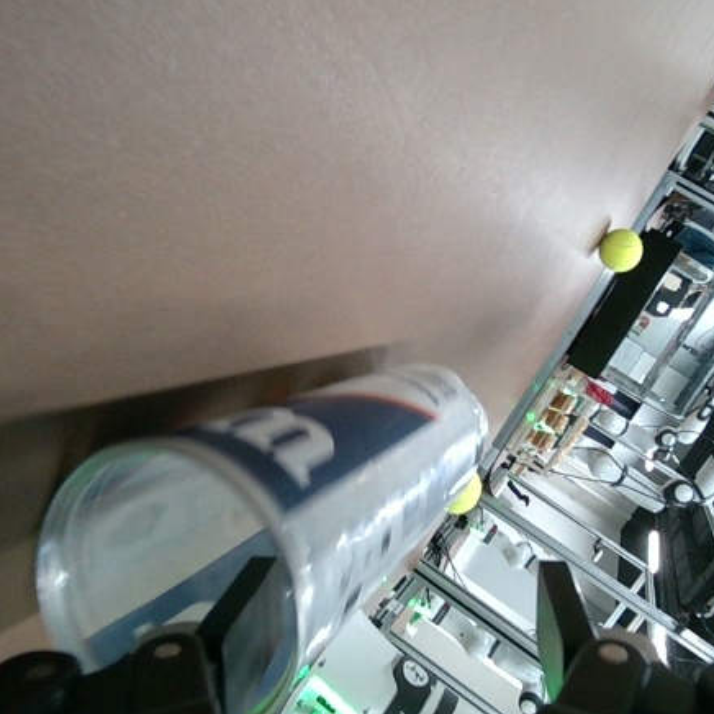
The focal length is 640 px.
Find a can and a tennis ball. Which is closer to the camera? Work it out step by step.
Can: pixel (329, 482), depth: about 17.3 cm
Tennis ball: pixel (619, 248), depth: about 93.9 cm
Compare the depths: 17.3 < 93.9
Closer: can
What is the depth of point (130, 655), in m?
0.11
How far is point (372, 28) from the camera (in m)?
0.16
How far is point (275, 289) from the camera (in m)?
0.19
